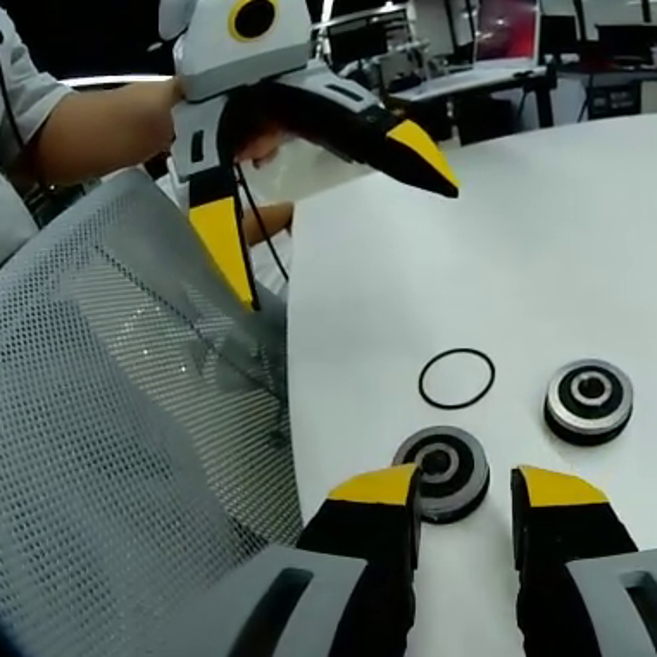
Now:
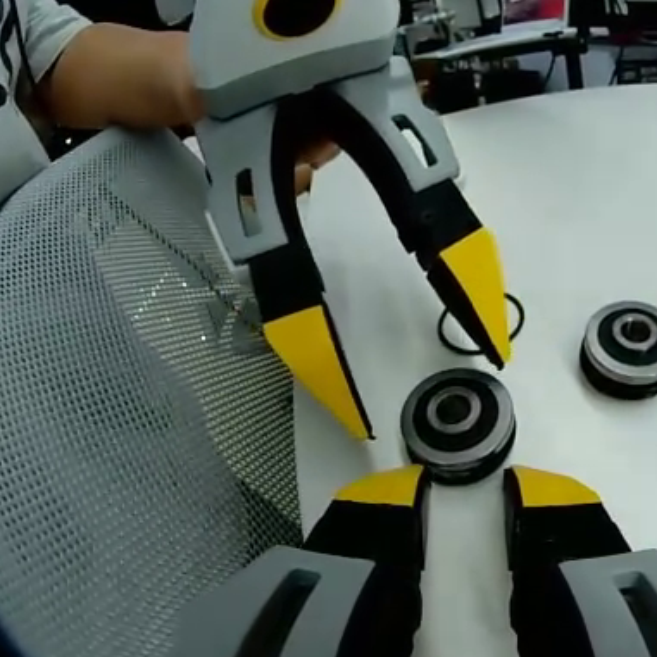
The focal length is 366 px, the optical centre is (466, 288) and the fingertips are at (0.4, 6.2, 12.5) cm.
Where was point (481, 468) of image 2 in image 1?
[463, 510]
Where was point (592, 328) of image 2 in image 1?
[553, 387]
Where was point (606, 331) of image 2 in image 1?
[565, 389]
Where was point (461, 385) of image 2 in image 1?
[442, 441]
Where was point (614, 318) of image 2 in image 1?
[573, 376]
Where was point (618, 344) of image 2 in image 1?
[576, 400]
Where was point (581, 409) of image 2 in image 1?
[546, 455]
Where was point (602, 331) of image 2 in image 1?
[562, 390]
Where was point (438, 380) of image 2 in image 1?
[422, 436]
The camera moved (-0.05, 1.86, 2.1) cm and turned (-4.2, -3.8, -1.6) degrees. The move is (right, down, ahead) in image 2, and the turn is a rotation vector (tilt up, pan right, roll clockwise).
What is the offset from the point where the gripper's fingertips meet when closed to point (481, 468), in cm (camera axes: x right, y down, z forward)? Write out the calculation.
In image 1: (463, 510)
Lens distortion: too large to triangulate
Depth by eye ≈ 11.3 cm
Right of the camera ≈ 0.5 cm
Down from the camera ≈ 6.1 cm
Offset = (right, down, depth) − fingertips = (0.5, 6.1, 11.3) − (0.4, 6.2, 12.5) = (0.1, -0.1, -1.2) cm
If I closed now, would that point be between the fingertips? yes
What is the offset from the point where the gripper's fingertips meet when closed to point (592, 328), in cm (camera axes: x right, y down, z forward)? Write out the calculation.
In image 1: (553, 387)
Lens distortion: too large to triangulate
Depth by eye ≈ 14.2 cm
Right of the camera ≈ 5.1 cm
Down from the camera ≈ 1.6 cm
Offset = (right, down, depth) − fingertips = (5.1, 1.6, 14.2) − (0.4, 6.2, 12.5) = (4.7, -4.6, 1.7) cm
If I closed now, would that point be between the fingertips? no
